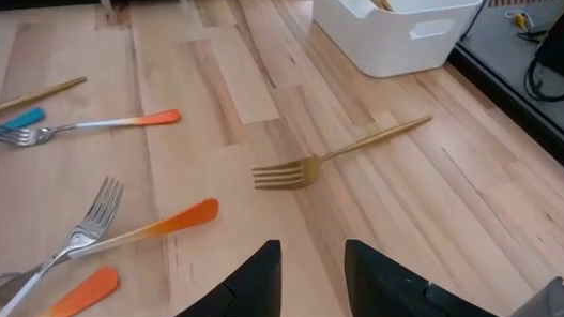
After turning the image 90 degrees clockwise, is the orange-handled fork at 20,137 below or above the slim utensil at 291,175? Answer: above
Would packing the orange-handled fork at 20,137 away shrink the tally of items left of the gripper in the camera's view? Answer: yes
